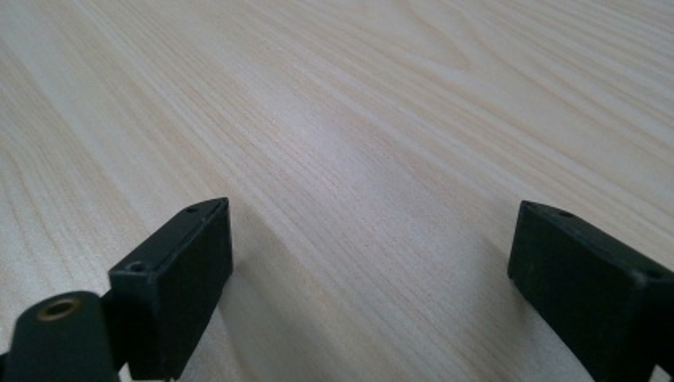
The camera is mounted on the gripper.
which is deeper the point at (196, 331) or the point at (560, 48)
point at (560, 48)
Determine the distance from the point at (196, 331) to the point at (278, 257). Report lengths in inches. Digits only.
1.5
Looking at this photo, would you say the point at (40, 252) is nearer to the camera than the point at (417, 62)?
Yes
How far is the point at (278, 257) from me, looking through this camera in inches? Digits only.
4.1
